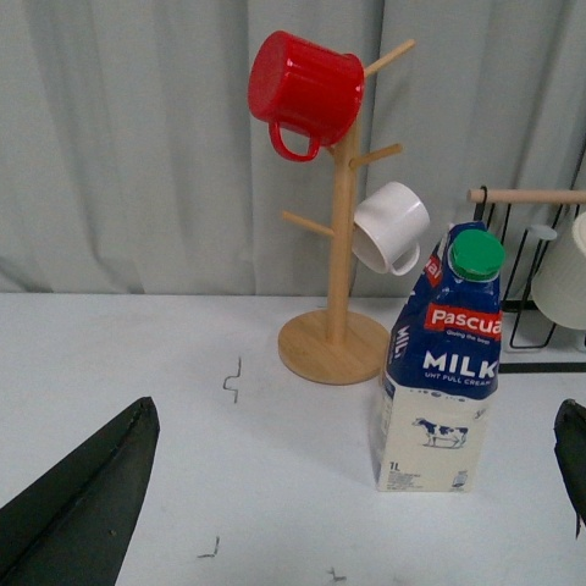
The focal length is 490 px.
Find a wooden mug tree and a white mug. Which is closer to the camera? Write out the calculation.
Wooden mug tree: pixel (337, 343), depth ≈ 52.9 cm
White mug: pixel (391, 227), depth ≈ 46.8 cm
Comparison: 46.8 < 52.9
Closer: white mug
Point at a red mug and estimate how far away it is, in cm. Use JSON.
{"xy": [305, 89], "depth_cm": 35.5}
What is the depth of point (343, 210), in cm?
44.9
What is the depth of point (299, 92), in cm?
35.4
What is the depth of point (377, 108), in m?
0.479
